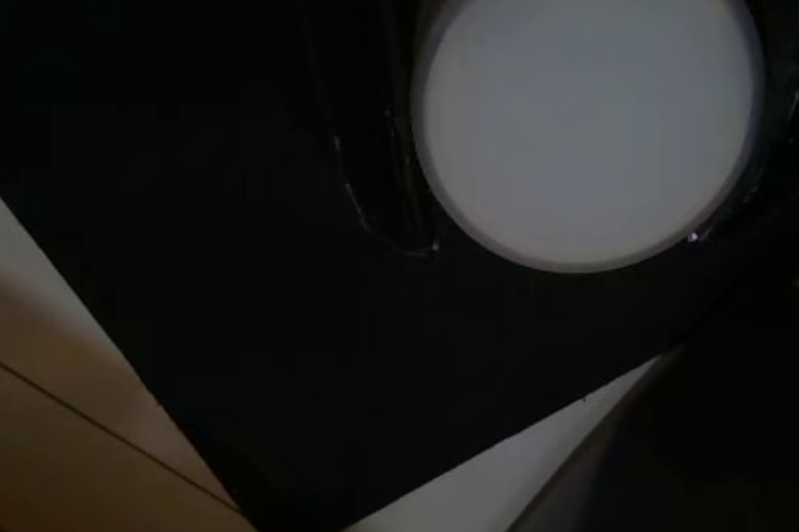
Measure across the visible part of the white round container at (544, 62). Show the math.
True size ≈ 3.6 cm
Edge pixels: (414, 62), (762, 62)
Size in the image = 762 - 414 = 348 px
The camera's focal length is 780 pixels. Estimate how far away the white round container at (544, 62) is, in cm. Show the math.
Distance from the camera = focal length · true size / size in the image = 780 · 3.6 / 348 = 8.1 cm
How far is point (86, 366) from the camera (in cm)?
73.0
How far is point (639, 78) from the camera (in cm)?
7.4
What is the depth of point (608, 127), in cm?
7.8
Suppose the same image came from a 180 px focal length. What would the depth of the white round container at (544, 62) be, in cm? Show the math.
Distance from the camera = focal length · true size / size in the image = 180 · 3.6 / 348 = 1.9 cm
